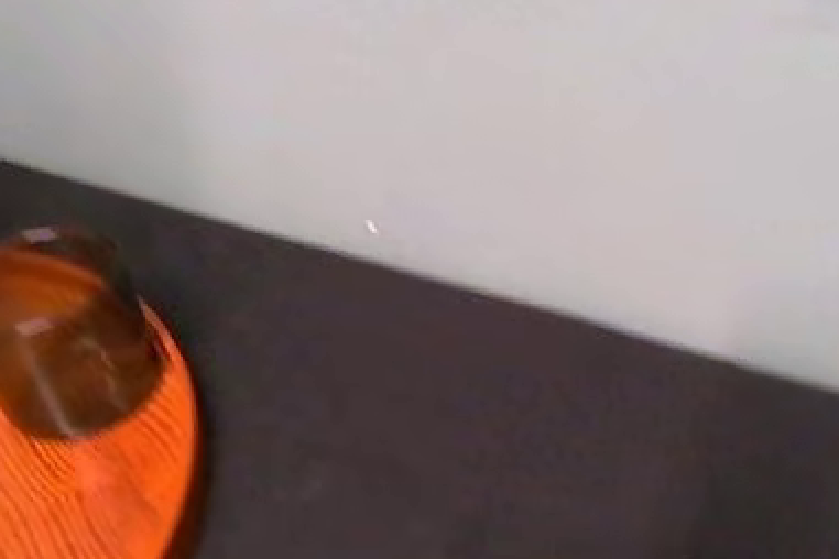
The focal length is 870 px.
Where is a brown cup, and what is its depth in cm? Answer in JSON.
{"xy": [104, 353], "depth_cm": 33.3}
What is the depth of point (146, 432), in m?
0.35
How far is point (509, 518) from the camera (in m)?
0.31
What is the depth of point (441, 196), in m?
0.41
